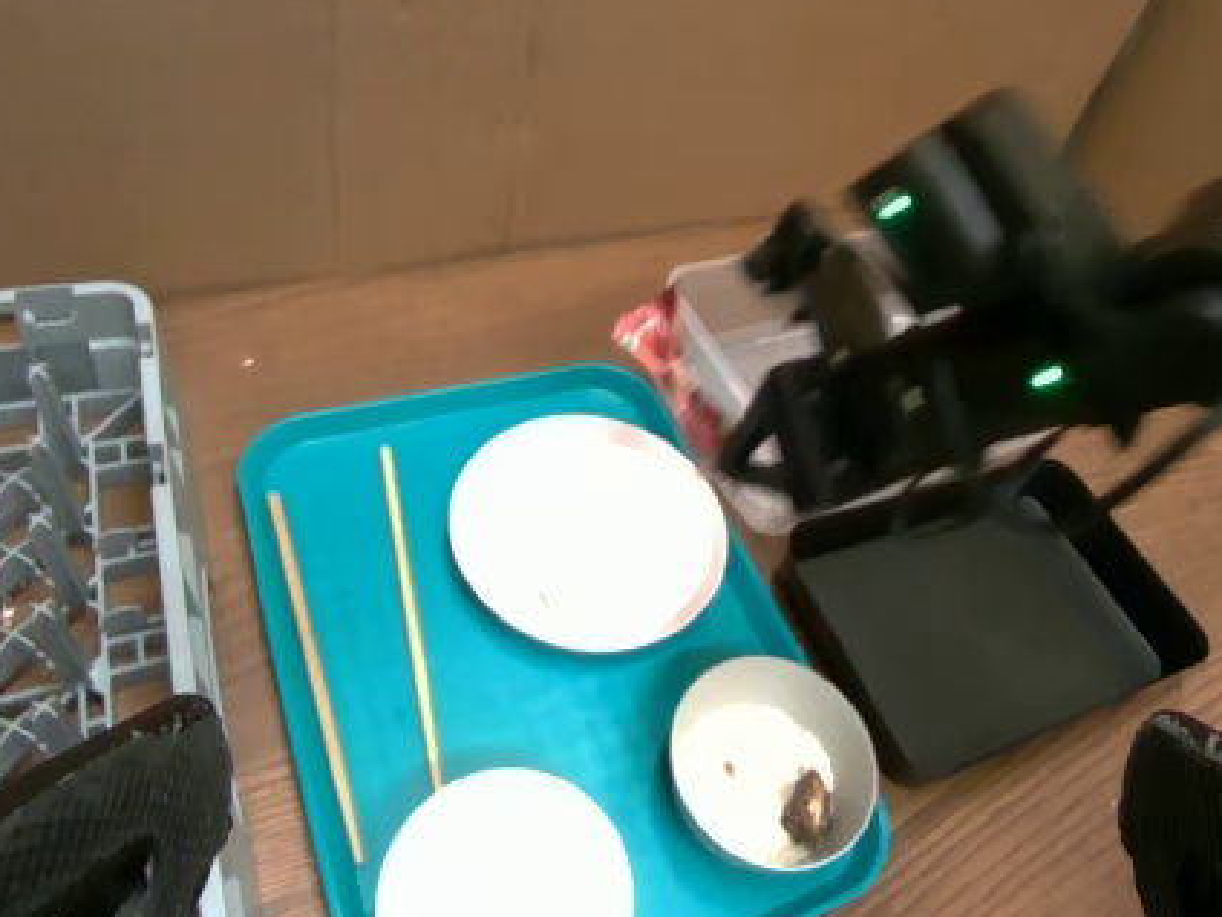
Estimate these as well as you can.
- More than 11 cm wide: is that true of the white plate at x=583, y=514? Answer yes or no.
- yes
